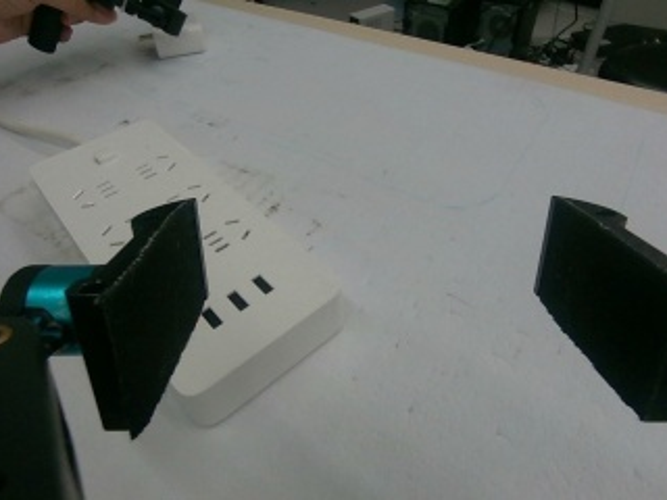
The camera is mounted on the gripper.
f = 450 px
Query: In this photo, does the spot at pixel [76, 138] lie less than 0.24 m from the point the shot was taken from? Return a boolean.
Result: False
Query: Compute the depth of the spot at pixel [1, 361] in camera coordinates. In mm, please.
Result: 61 mm.
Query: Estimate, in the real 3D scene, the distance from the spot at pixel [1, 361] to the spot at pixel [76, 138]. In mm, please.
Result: Straight line: 344 mm.
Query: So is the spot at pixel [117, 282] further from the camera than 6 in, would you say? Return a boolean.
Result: False
